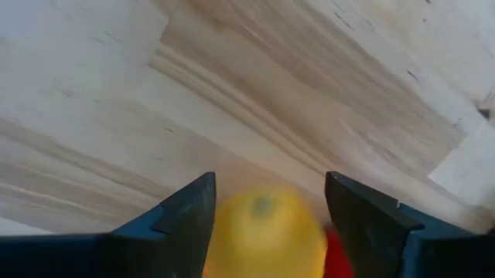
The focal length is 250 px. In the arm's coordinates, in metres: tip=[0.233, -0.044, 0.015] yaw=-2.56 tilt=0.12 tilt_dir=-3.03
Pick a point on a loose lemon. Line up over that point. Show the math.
Loose lemon: pixel (264, 231)
Spot straight below the gripper: (266, 153)
Error right in the image: about -0.002 m
Error up in the image: about -0.043 m
Image right, in the arm's axes = (cos(yaw), sin(yaw)) = (cos(-2.56), sin(-2.56)) = (-0.836, -0.549)
Image up, in the arm's axes = (-sin(yaw), cos(yaw)) = (0.549, -0.836)
Move = error right * image right + error up * image up = -0.002 * (-0.836, -0.549) + (-0.043) * (0.549, -0.836) = (-0.022, 0.037) m
New position = tip + move = (0.233, -0.044) + (-0.022, 0.037) = (0.211, -0.007) m
Length of the move = sqrt((-0.022)^2 + 0.037^2) = 0.043 m
Lined up before moving (within 0.02 m)? 0.043 >= 0.02, so no
